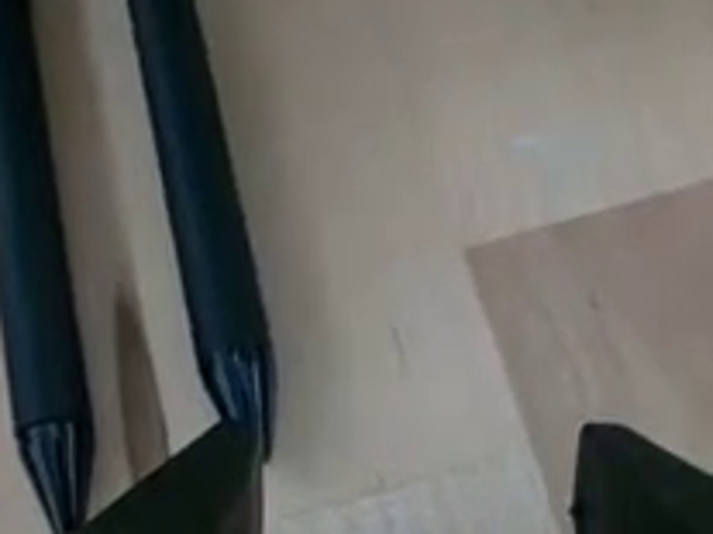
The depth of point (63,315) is 14.6 centimetres.
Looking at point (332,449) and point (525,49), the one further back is point (525,49).
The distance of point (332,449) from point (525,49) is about 6.3 centimetres.
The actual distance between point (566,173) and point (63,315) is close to 6.9 centimetres.
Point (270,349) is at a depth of 14.3 centimetres.
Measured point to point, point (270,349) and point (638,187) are 5.3 centimetres apart.
